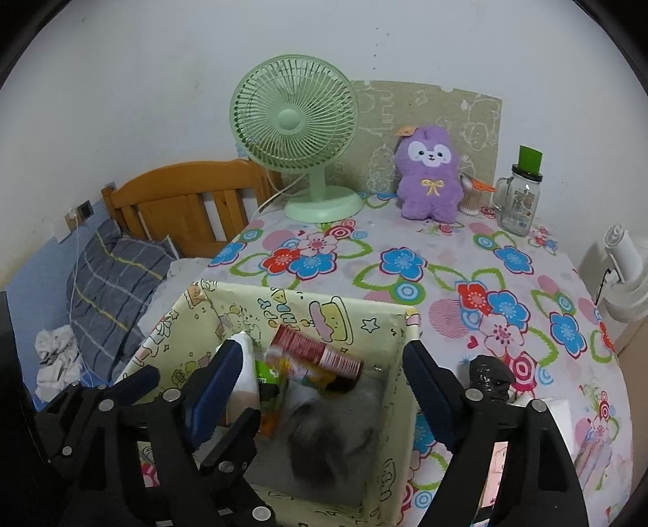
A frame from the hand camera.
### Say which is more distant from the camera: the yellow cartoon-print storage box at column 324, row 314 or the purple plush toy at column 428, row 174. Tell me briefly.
Probably the purple plush toy.

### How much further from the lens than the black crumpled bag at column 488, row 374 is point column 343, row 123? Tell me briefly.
That's about 17.1 centimetres.

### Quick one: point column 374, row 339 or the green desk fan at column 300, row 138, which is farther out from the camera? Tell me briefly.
That would be the green desk fan at column 300, row 138.

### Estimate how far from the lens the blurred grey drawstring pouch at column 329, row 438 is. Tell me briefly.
Looks like 18.1 centimetres.

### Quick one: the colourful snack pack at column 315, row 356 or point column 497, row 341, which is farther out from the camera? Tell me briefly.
Point column 497, row 341, by depth.

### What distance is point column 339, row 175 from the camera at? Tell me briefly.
I'd estimate 59.9 centimetres.

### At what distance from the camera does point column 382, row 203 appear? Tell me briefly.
Its depth is about 53.9 centimetres.

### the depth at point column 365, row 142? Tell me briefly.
Depth: 52.6 centimetres.

